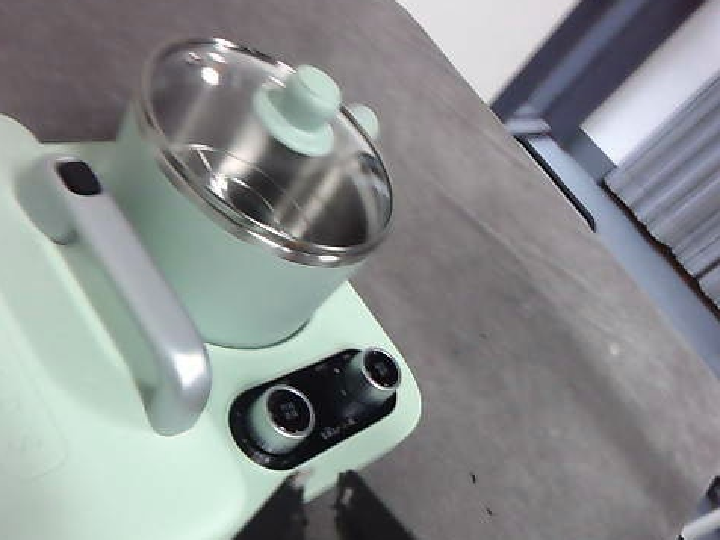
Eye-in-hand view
**Question:** For alignment with the knob at pixel 282,413, is a rightward move of the end effector required? Reply YES or NO.
**Answer:** NO

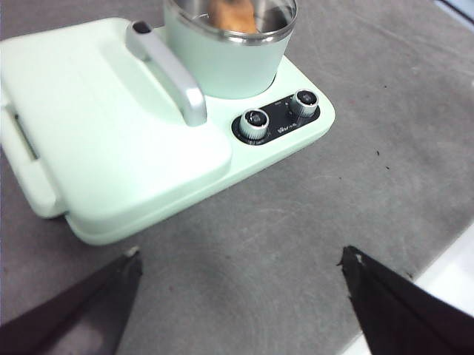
**Question:** For alignment with the orange-brown potato, is a rightward move of the end effector required? Reply YES or NO.
**Answer:** NO

